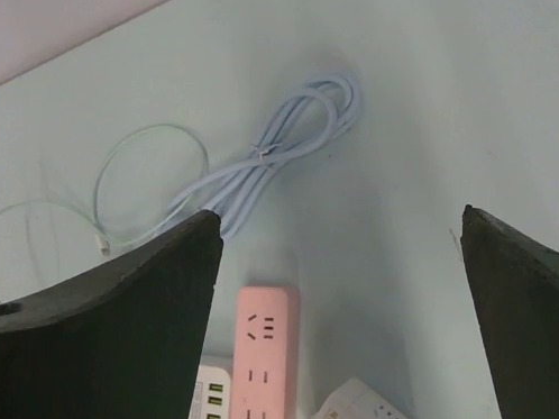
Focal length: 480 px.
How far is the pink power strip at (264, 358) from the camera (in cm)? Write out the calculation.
Physical size ≈ 4.8 cm
Edges: (233, 357), (296, 360)
Size in pixels = √((296 - 233)² + (360 - 357)²) = 63 px
Depth = focal length · physical size / size in pixels = 480 · 4.8 / 63 = 36.6 cm
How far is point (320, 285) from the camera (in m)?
0.387
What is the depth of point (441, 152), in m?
0.375
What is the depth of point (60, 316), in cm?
6.8
